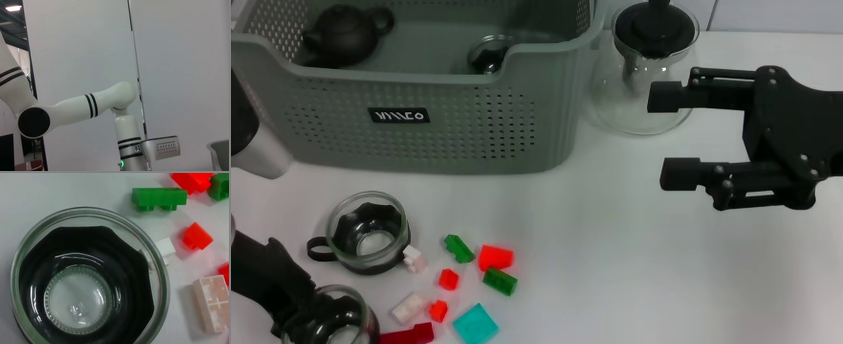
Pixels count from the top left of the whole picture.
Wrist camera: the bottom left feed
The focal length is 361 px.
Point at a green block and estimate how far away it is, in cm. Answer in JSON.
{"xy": [159, 198], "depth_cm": 22.4}
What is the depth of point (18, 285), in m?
0.172
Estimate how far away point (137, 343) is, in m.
0.168
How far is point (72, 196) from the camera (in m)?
0.230
